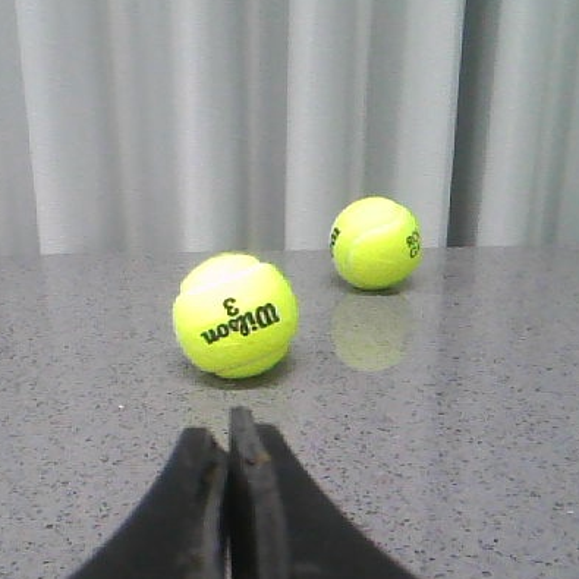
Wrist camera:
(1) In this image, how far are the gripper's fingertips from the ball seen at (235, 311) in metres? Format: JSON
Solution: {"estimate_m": 0.244}
